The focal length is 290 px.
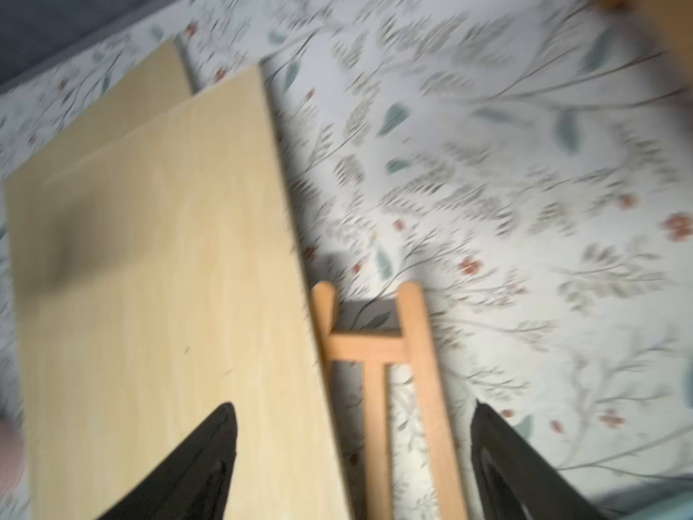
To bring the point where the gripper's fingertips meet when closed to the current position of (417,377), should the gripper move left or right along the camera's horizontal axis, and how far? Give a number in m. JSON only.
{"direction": "right", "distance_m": 0.046}

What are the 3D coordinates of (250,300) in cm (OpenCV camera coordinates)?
(-7.9, 3.1, 24.7)

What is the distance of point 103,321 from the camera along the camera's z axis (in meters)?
0.299

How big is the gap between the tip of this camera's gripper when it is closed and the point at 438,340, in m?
0.152

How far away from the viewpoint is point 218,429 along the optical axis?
0.078 m

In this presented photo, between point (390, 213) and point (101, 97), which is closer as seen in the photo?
point (390, 213)

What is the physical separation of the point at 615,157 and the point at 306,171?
242 millimetres

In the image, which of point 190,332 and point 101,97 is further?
point 101,97

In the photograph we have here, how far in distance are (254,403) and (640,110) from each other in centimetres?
34.4

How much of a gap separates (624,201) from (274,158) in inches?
10.34

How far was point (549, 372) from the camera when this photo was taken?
7.96 inches

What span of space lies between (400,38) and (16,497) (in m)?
0.696

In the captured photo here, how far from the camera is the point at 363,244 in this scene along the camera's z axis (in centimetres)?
25.7

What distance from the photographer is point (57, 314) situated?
1.059ft

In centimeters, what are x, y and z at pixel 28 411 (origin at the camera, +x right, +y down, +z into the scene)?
(-33.1, 14.8, 31.8)

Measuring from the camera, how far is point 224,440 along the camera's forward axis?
3.22 inches

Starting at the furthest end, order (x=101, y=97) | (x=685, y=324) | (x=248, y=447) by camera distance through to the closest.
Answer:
1. (x=101, y=97)
2. (x=248, y=447)
3. (x=685, y=324)

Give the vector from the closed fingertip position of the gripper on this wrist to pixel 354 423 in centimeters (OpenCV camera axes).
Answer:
(0.3, 8.2, 15.6)

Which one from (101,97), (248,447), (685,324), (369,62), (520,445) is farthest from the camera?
(101,97)

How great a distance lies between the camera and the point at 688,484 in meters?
0.174

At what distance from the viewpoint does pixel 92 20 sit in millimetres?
400

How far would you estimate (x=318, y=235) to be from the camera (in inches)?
10.77

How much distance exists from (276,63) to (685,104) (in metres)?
0.330

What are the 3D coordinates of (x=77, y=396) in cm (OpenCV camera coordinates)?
(-26.3, 12.5, 29.7)

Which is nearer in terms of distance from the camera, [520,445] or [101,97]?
[520,445]

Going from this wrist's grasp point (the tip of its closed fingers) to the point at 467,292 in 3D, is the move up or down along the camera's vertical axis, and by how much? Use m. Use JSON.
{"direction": "up", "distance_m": 0.025}

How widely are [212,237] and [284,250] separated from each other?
77 millimetres
